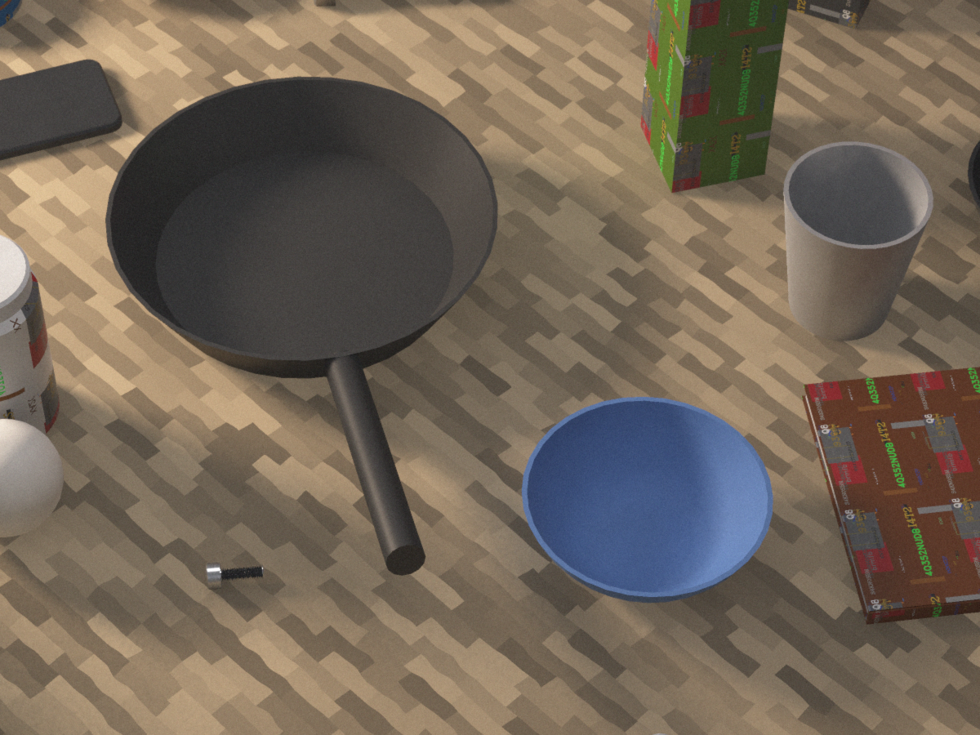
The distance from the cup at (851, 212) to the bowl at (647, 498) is 0.2m.
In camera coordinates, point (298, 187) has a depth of 1.6m.
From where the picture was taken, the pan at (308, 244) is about 1.6m away.
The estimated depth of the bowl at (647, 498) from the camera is 1.5m.
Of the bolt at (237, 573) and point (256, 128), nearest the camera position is the bolt at (237, 573).
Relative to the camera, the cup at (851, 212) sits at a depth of 1.5m.
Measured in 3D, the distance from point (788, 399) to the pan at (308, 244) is 0.3m.
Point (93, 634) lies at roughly 1.4m from the camera.
